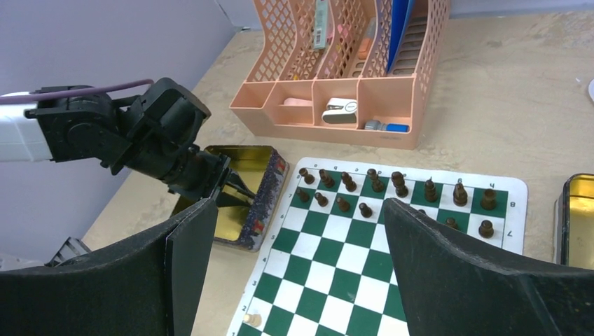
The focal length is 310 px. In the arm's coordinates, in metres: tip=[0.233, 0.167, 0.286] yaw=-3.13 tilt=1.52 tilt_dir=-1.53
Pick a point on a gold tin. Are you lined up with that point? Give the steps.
Gold tin: at (574, 204)
Spot straight below the gripper: (402, 309)
Error right in the image ≈ 0.189 m
Error up in the image ≈ 0.072 m
Image right, in the arm's axes = (cos(yaw), sin(yaw)) = (cos(-3.13), sin(-3.13)) = (-1.000, -0.012)
Image up, in the arm's axes = (-sin(yaw), cos(yaw)) = (0.012, -1.000)
Move = error right * image right + error up * image up = 0.189 * (-1.000, -0.012) + 0.072 * (0.012, -1.000) = (-0.188, -0.074) m
Target = tip + move = (0.233, 0.167) + (-0.188, -0.074) = (0.045, 0.093) m
Length of the move = sqrt((-0.188)^2 + (-0.074)^2) = 0.202 m
Lined up (within 0.02 m)? 0.202 >= 0.02, so no
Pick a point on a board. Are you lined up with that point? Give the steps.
Board: at (320, 290)
Spot straight below the gripper: (402, 309)
Error right in the image ≈ -0.102 m
Error up in the image ≈ 0.031 m
Image right, in the arm's axes = (cos(yaw), sin(yaw)) = (cos(-3.13), sin(-3.13)) = (-1.000, -0.012)
Image up, in the arm's axes = (-sin(yaw), cos(yaw)) = (0.012, -1.000)
Move = error right * image right + error up * image up = -0.102 * (-1.000, -0.012) + 0.031 * (0.012, -1.000) = (0.102, -0.030) m
Target = tip + move = (0.233, 0.167) + (0.102, -0.030) = (0.335, 0.137) m
Length of the move = sqrt(0.102^2 + (-0.030)^2) = 0.106 m
Lined up (within 0.02 m)? 0.106 >= 0.02, so no
